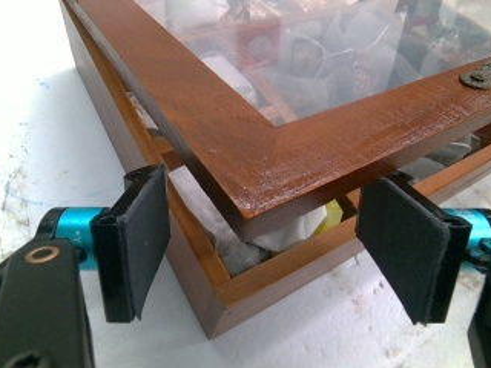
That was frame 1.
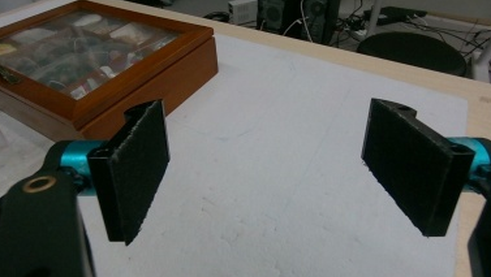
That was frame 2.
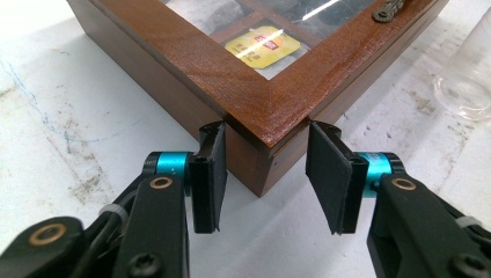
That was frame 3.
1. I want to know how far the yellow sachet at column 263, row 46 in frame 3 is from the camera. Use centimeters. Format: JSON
{"value_cm": 12.7}
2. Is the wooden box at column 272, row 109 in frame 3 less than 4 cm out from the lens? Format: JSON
{"value": false}
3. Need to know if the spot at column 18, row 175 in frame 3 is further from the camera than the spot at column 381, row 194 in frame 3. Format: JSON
{"value": true}
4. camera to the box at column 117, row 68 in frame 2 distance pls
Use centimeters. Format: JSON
{"value_cm": 30.1}
